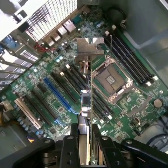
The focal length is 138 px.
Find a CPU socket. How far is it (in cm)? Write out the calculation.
Location: (111, 81)
Edge pixels: (99, 66), (123, 92)
Size in the image = √((123 − 99)² + (92 − 66)²) = 35 px
Physical size ≈ 8.2 cm
Depth = focal length × physical size / size in the image = 138 × 8.2 / 35 = 32.3 cm
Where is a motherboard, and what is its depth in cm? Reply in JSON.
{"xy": [49, 69], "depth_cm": 32.4}
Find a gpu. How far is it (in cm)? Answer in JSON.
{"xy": [87, 102], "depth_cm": 14.5}
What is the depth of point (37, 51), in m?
0.28
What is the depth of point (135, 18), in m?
0.25
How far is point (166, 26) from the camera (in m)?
0.20
